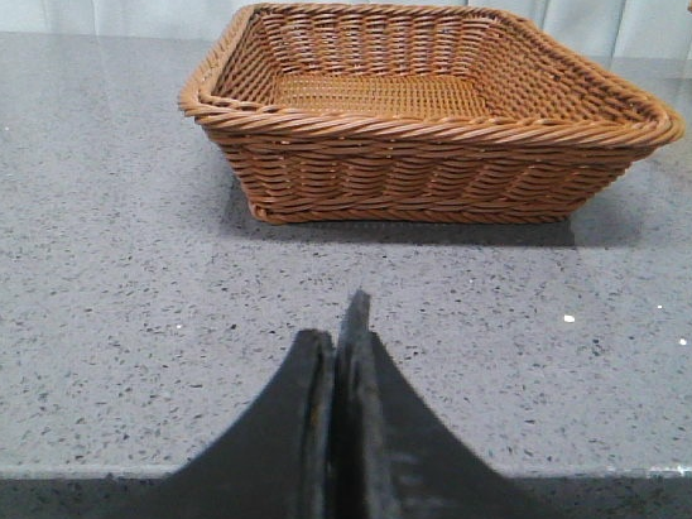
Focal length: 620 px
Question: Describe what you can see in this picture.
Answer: A brown wicker basket sits on a speckled grey surface, with dark gripper fingers reaching in from the bottom of the view.

Question: From this vantage point, how far off is the spot at pixel 433,65, in inches?
Answer: 22.3

Question: checking depth order, the brown basket located at 432,125 or the spot at pixel 115,398 nearer the camera?
Answer: spot at pixel 115,398

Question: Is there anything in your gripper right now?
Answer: No, my gripper isn't holding anything.

Question: Does the spot at pixel 293,259 sit beyond the 6 inches mark from the camera?
Answer: yes

Question: Given 5 inches, is the spot at pixel 109,268 nearer the camera than that?
Answer: no

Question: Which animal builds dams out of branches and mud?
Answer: Beavers build dams out of branches and mud.

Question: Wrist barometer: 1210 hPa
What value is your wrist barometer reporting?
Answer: The wrist barometer reads 1210 hPa.

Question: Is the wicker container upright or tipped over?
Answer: The wicker container is standing upright.

